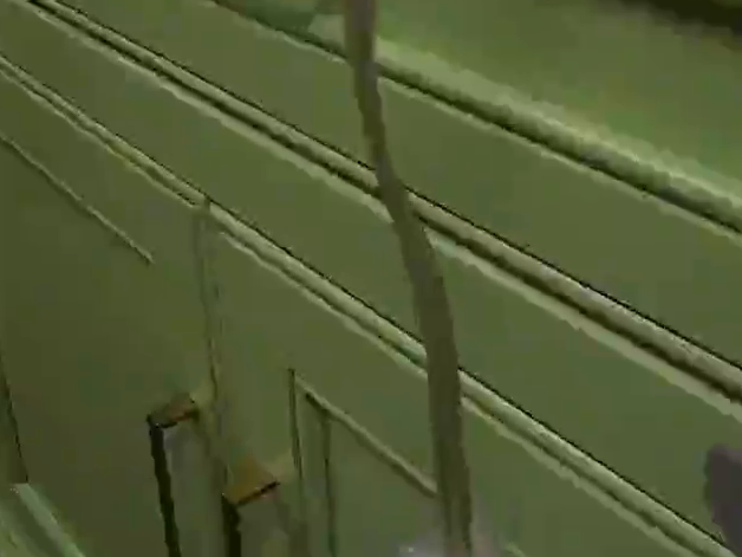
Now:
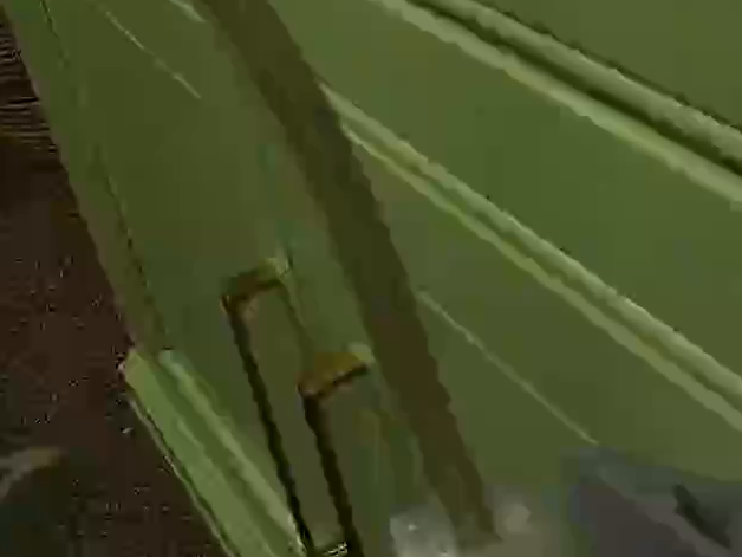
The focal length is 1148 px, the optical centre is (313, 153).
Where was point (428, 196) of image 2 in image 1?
[372, 342]
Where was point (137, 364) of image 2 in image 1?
out of view
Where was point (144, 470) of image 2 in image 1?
out of view
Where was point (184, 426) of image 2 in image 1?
out of view
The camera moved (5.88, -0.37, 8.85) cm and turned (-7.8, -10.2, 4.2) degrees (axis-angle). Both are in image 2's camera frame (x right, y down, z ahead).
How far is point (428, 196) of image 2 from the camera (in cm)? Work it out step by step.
In image 1: (372, 342)
Lens distortion: small
With the camera's turn undone = (372, 342) rotated by (7.8, 10.2, -4.2) degrees = (587, 174)
Shift in x = 587 - 428 = 159 px
Pixels from centre = 587 - 313 = 274 px
Depth = (focal length · move right - pixels from centre · move ahead) / shift = (1148 · 5.88 - 274 · 8.85) / 159 = (6750.24 - 2424.9) / 159 = 4325.34 / 159 = 27.2 cm
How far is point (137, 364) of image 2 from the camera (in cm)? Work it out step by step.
In image 1: out of view, so can't triangulate
Depth by eye ≈ 93.0 cm
